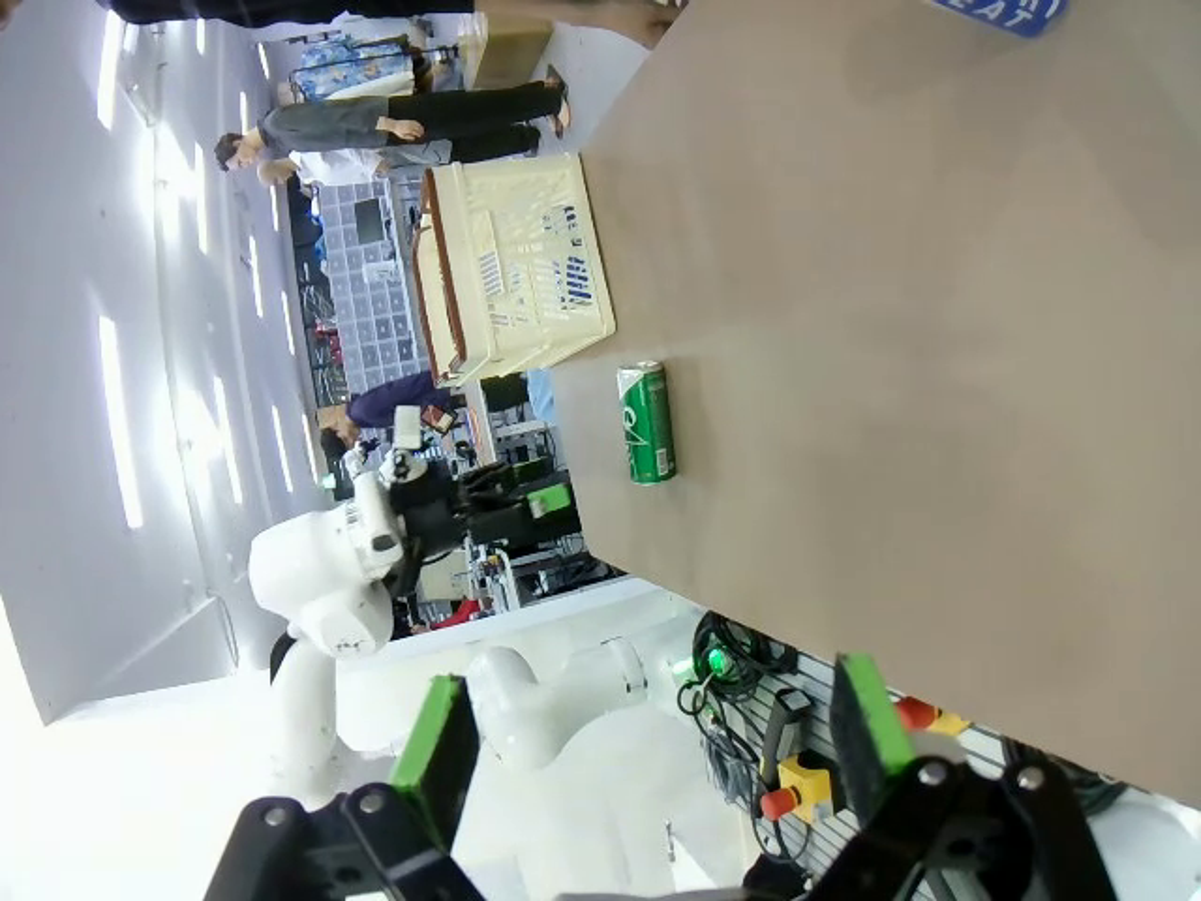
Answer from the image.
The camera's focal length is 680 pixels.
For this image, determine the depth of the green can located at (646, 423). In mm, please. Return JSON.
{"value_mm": 723}

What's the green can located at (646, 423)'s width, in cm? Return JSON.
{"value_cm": 5.1}

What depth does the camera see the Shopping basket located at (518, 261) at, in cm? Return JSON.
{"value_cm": 79.5}

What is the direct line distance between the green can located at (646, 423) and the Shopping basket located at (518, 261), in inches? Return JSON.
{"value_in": 10.3}

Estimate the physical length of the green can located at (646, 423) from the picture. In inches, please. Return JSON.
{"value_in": 5.2}

